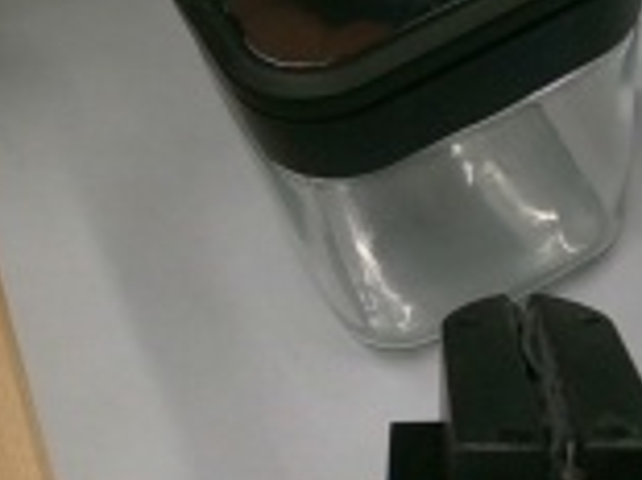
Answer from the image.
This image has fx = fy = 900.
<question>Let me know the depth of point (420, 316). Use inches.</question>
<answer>7.7 in.</answer>
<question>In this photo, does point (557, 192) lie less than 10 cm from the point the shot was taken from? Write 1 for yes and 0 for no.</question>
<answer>0</answer>
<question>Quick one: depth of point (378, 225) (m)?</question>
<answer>0.168 m.</answer>
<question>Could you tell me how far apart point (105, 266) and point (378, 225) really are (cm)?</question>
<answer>9.7 cm.</answer>
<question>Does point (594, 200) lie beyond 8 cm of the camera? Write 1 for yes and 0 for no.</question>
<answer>1</answer>
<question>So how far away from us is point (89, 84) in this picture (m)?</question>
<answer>0.280 m.</answer>
